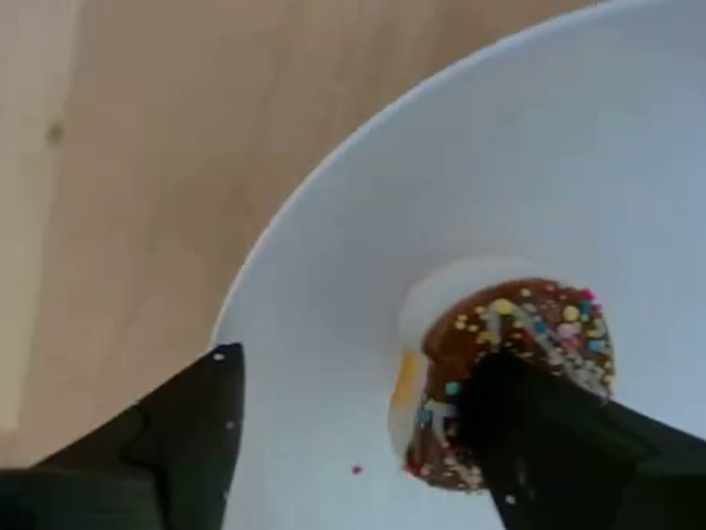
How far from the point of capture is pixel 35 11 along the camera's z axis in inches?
4.05

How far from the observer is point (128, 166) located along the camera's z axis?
0.377 ft

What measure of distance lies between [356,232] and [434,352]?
28 millimetres

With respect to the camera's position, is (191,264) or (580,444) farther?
(191,264)

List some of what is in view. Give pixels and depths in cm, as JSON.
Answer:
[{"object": "tiny brown donut", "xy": [456, 343], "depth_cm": 10.0}, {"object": "white plate", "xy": [675, 164], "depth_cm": 10.1}]

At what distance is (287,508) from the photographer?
0.423 feet

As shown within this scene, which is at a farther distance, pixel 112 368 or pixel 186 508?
pixel 112 368

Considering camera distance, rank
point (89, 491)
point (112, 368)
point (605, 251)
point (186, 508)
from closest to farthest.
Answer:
1. point (89, 491)
2. point (186, 508)
3. point (605, 251)
4. point (112, 368)

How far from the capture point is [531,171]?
9.9 centimetres

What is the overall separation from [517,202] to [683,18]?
0.124ft

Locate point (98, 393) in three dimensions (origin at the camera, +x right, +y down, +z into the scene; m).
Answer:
(-0.072, 0.036, 0.137)

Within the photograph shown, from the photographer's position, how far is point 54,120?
0.364ft

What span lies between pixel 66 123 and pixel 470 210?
9.2cm

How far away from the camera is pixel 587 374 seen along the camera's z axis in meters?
0.107

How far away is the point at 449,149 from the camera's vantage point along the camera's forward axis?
9.5cm

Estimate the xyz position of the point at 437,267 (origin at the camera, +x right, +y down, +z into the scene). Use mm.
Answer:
(17, 0, 108)

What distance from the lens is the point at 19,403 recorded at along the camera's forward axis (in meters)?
0.138

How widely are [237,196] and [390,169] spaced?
0.041 metres
